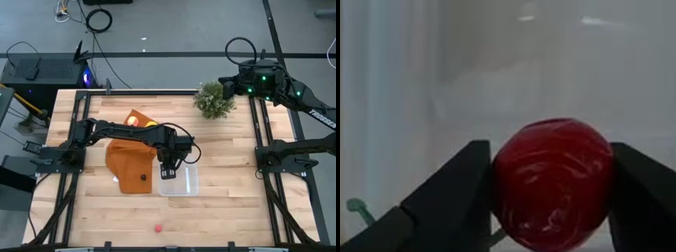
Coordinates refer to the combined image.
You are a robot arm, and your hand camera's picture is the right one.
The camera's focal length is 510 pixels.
The range from the camera to the spot at (464,138) is 0.198 m.
The range from the camera to the spot at (421,202) is 0.077 m.
The range from the camera to the spot at (632,118) is 0.209 m.
The range from the camera to the spot at (451,24) is 0.183 m.
The range from the camera to the spot at (520,115) is 0.199 m.
